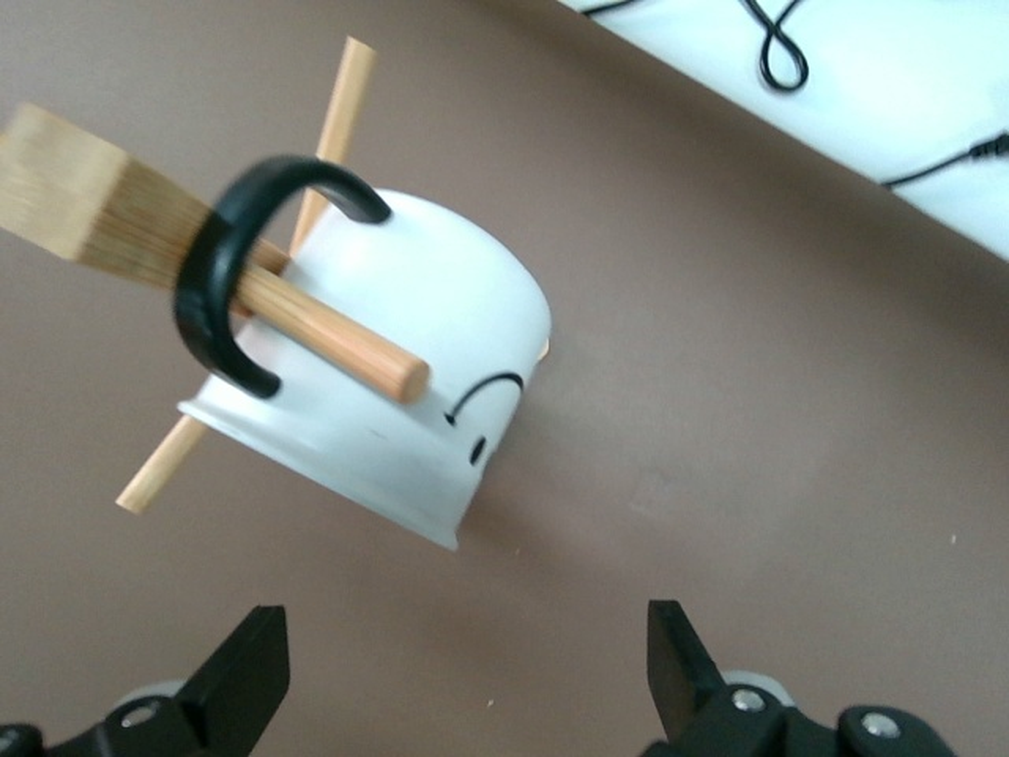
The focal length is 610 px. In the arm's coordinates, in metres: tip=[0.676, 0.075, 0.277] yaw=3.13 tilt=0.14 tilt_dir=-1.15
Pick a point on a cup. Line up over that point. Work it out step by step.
Cup: at (413, 292)
Going straight down, the gripper lands at: (519, 482)
Gap right in the image ~ -0.014 m
Gap up in the image ~ 0.089 m
Image right, in the arm's axes = (cos(yaw), sin(yaw)) = (cos(3.13), sin(3.13)) = (-1.000, 0.012)
Image up, in the arm's axes = (-sin(yaw), cos(yaw)) = (-0.012, -1.000)
Move = gap right * image right + gap up * image up = -0.014 * (-1.000, 0.012) + 0.089 * (-0.012, -1.000) = (0.013, -0.089) m
New position = tip + move = (0.676, 0.075) + (0.013, -0.089) = (0.689, -0.014) m
Length of the move = sqrt(0.013**2 + (-0.089)**2) = 0.090 m
Lined up before moving (within 0.02 m)? 0.090 >= 0.02, so no
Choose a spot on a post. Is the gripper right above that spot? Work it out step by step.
Post: at (79, 197)
Going straight down, the gripper lands at: (519, 482)
Gap right in the image ~ -0.071 m
Gap up in the image ~ 0.100 m
Image right, in the arm's axes = (cos(yaw), sin(yaw)) = (cos(3.13), sin(3.13)) = (-1.000, 0.012)
Image up, in the arm's axes = (-sin(yaw), cos(yaw)) = (-0.012, -1.000)
Move = gap right * image right + gap up * image up = -0.071 * (-1.000, 0.012) + 0.100 * (-0.012, -1.000) = (0.070, -0.101) m
New position = tip + move = (0.676, 0.075) + (0.070, -0.101) = (0.746, -0.026) m
Length of the move = sqrt(0.070**2 + (-0.101)**2) = 0.123 m
Lined up (within 0.02 m)? 0.123 >= 0.02, so no
